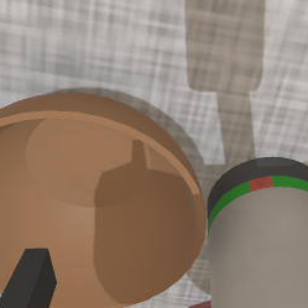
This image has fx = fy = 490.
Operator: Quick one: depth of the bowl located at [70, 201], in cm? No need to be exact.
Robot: I'd estimate 26 cm.
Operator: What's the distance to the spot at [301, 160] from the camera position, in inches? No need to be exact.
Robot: Depth: 10 in.
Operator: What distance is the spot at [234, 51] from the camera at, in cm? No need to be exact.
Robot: About 21 cm.
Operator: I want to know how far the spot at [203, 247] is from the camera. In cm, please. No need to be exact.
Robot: About 28 cm.
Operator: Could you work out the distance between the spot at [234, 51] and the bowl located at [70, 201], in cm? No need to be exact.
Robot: Close to 11 cm.
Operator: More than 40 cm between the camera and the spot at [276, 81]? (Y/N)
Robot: N.
